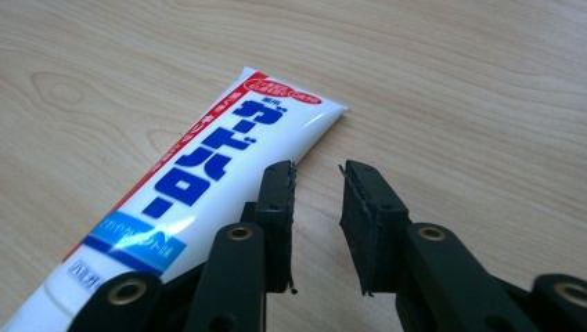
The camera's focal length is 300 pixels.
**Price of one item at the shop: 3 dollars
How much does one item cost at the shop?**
3 dollars

**Range to the tube at 201,181?**
approx. 11.0 centimetres

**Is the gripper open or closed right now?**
Open

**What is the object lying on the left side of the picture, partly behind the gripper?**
A white toothpaste-style tube

**Find the difference in distance from the camera, the point at 359,33 versus the point at 551,220.**
approx. 5.9 centimetres

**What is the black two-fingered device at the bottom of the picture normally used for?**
Gripping and picking things up

**Give the depth of the point at 471,54 relative to the camera.**
approx. 17.0 centimetres

